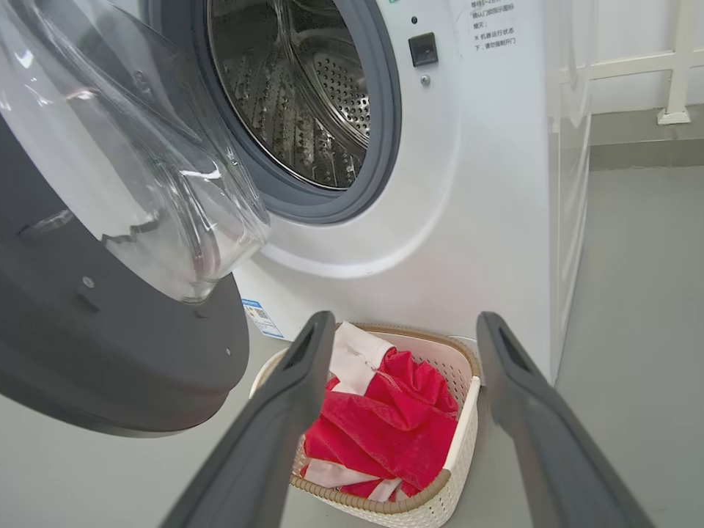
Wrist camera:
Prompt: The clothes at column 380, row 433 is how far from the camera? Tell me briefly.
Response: Estimated at 0.417 metres.

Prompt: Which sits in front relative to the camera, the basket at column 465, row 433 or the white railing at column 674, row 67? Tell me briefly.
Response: That would be the basket.

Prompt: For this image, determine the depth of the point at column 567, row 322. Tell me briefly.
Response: 0.544 metres or so.

